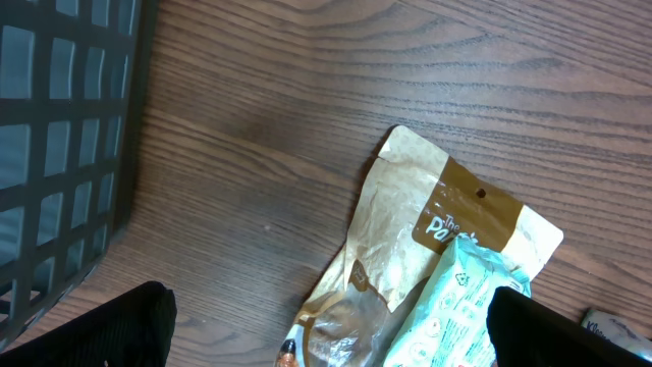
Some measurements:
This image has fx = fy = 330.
[request] Seen in this image, does the shiny crinkled plastic wrapper located at (426, 202) lie left or right of the gripper?
[reply] right
[request] Is the Euclidean distance from the gripper fingertips to the teal-and-white plastic packet located at (442, 336) at most 400 millimeters?
[reply] yes
[request] Down or up in the picture: which way must the teal-and-white plastic packet located at (442, 336) go to end up at the shiny crinkled plastic wrapper located at (426, 202)?
[reply] up
